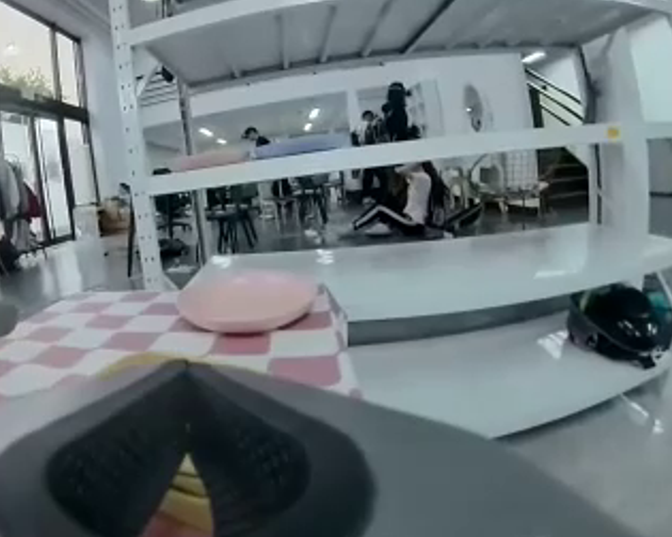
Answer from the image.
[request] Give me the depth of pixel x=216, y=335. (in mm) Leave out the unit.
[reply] 471
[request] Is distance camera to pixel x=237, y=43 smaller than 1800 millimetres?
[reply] Yep
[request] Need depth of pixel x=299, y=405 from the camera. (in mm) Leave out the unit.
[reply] 88
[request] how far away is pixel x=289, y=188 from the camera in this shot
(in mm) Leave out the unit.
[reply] 4409
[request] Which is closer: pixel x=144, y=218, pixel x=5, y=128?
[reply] pixel x=144, y=218
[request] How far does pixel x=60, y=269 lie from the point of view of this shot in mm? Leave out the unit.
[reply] 2551
